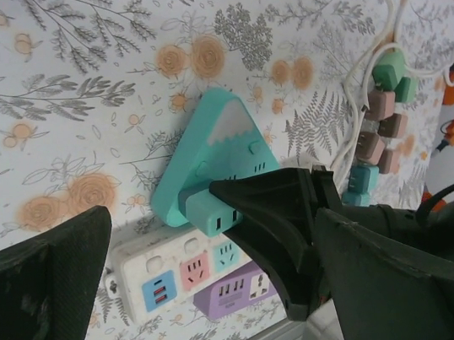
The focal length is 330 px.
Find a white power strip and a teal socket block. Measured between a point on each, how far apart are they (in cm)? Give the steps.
White power strip: at (171, 263), depth ~ 32.1 cm
Teal socket block: at (389, 70), depth ~ 49.0 cm
Difference across the image ~ 39.0 cm
Depth difference = 49.0 - 32.1 = 16.9 cm
Total distance = sqrt(difference across the image**2 + depth difference**2) = sqrt(39.0**2 + 16.9**2) = 42.5 cm
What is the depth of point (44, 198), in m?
0.267
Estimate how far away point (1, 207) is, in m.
0.249
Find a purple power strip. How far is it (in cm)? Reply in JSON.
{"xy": [246, 285], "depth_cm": 39.8}
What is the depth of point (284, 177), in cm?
28.0
